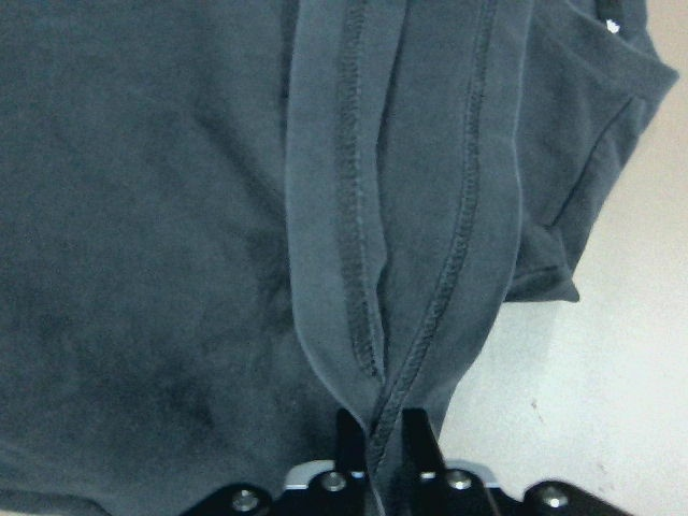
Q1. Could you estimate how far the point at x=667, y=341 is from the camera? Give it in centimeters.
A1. I'd say 21.6 centimeters.

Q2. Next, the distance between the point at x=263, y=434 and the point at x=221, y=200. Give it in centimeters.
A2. Estimated: 7.6 centimeters.

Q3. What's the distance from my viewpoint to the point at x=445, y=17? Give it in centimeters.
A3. I'd say 18.1 centimeters.

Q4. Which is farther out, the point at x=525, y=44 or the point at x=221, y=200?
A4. Farther: the point at x=525, y=44

